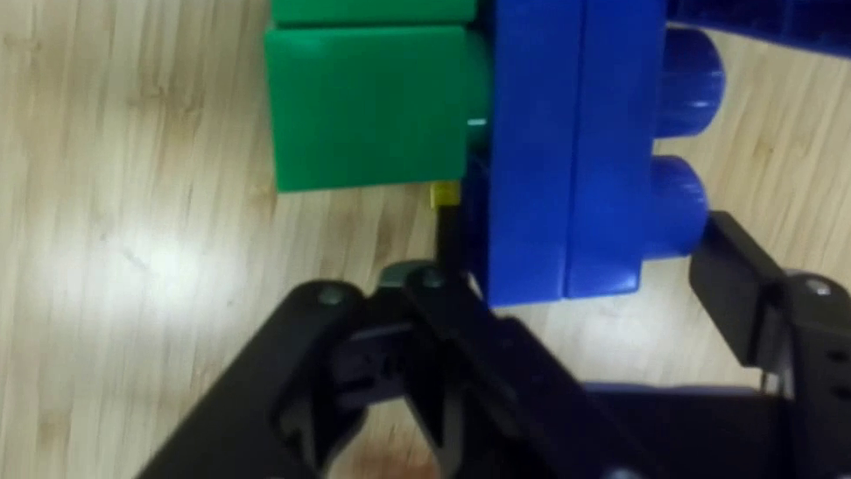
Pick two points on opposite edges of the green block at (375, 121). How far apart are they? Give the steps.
Physical span ≈ 3.0 cm
Edges: (374, 28), (377, 183)
Apparent span = √((377 − 374)² + (183 − 28)²) = 155 px
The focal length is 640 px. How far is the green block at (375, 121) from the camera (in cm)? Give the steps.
Distance = focal length × physical span / apparent span = 640 × 3.0 / 155 = 12.4 cm
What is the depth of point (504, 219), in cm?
13.5
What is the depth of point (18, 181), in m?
0.17
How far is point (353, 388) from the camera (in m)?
0.11
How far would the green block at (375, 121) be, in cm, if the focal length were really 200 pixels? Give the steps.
Distance = focal length × physical span / apparent span = 200 × 3.0 / 155 = 3.9 cm
